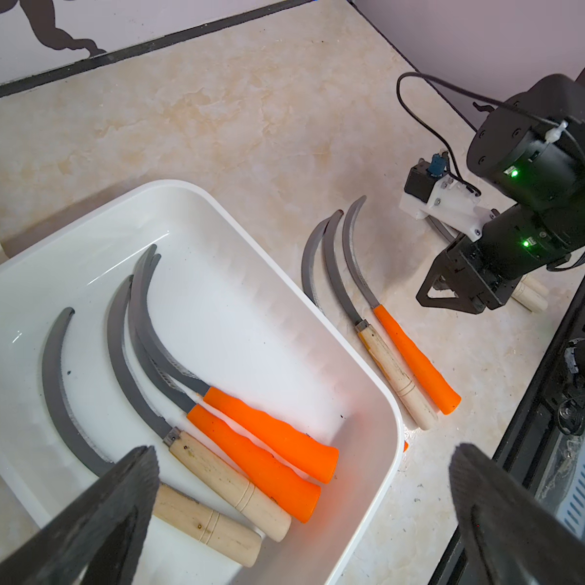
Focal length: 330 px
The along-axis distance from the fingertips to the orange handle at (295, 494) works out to 12.5 cm.
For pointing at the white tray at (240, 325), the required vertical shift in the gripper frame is down.
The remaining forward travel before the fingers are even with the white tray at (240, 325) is 24.6 cm.
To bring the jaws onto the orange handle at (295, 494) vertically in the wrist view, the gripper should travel 21.7 cm down.
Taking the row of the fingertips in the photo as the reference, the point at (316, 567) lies below it.
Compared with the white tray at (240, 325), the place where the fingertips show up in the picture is lower.
